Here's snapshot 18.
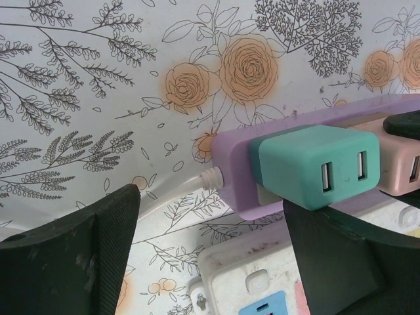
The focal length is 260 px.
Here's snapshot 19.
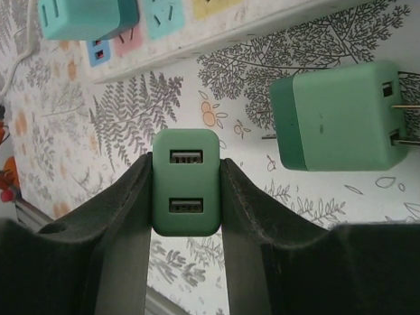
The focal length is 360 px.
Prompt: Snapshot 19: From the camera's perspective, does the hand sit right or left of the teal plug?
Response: right

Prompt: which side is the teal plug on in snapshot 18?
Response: right

